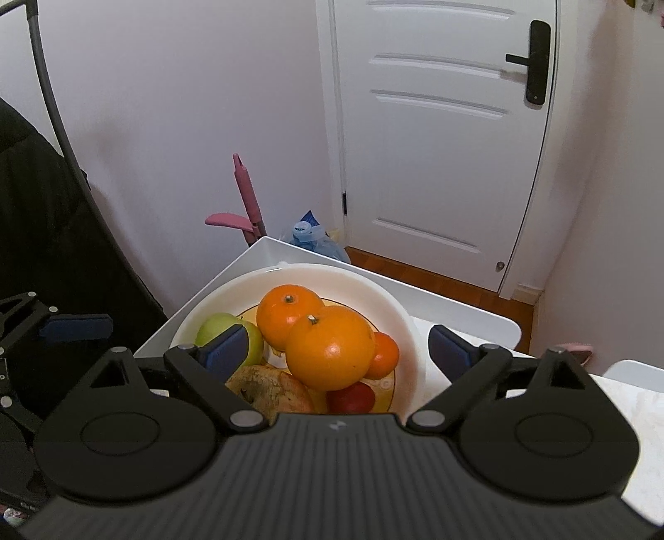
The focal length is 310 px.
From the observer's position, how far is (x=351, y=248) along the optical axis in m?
1.564

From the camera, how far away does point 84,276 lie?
0.396m

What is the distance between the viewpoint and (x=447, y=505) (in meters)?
0.034

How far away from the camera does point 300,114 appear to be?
3.410ft

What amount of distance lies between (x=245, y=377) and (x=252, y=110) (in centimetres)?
85.9

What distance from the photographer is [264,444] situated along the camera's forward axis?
49 mm

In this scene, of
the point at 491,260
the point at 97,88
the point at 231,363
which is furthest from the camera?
the point at 491,260

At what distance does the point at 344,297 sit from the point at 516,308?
47.63 inches

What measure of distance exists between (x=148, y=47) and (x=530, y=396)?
0.800 m

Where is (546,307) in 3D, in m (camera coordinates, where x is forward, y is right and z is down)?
(0.987, 0.815, 0.200)

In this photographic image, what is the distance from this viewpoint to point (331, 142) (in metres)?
1.228

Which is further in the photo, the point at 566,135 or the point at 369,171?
the point at 369,171

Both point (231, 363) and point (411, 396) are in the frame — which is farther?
point (411, 396)

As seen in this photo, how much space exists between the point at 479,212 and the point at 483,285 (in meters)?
0.370

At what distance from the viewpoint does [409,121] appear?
101.8 centimetres

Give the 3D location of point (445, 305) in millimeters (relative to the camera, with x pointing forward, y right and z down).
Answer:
(254, 94, 43)

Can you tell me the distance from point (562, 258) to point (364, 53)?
3.453ft

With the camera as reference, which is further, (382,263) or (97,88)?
(382,263)

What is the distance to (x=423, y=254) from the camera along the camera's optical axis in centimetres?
136.0

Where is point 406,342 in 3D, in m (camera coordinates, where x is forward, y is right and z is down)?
(0.232, 0.055, 0.068)

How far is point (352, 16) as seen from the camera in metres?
0.857

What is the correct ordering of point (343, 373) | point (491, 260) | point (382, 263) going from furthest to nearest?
point (382, 263)
point (491, 260)
point (343, 373)

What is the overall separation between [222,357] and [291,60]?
41.63 inches
